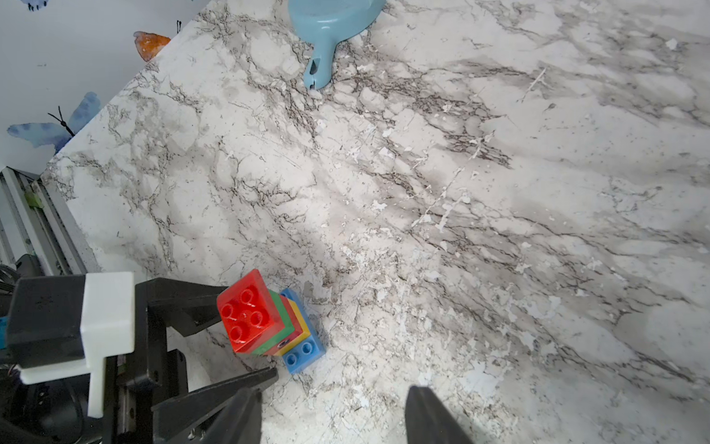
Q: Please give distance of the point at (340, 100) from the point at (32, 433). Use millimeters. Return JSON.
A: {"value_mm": 378}
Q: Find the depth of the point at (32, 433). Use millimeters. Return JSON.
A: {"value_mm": 159}
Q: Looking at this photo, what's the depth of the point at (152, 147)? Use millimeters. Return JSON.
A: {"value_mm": 412}
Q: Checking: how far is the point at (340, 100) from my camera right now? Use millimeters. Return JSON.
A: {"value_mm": 377}
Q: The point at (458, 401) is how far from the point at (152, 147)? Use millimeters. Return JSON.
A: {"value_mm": 468}
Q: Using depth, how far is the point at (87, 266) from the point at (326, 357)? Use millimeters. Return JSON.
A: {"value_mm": 337}
